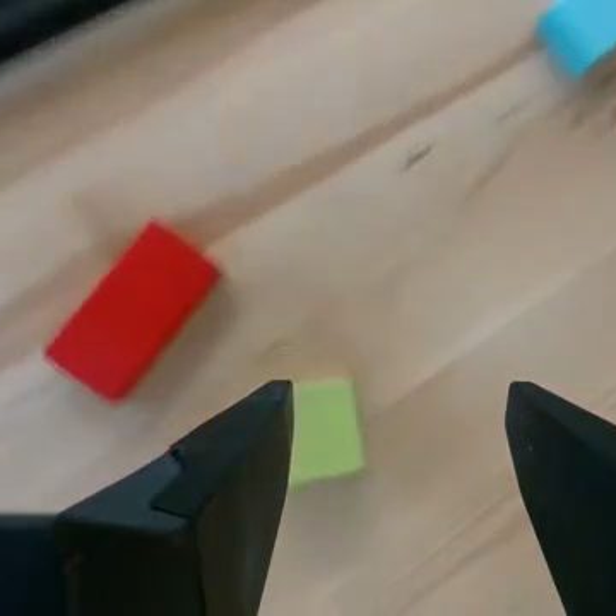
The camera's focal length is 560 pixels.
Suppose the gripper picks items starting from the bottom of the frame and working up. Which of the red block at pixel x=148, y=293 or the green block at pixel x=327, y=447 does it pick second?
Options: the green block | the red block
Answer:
the red block
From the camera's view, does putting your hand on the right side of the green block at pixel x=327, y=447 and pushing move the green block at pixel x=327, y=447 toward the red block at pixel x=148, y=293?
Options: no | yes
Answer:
yes
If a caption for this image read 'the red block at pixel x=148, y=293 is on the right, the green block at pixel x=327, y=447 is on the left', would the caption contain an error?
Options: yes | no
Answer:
yes
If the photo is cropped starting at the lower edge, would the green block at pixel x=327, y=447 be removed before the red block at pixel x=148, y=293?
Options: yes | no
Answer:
yes
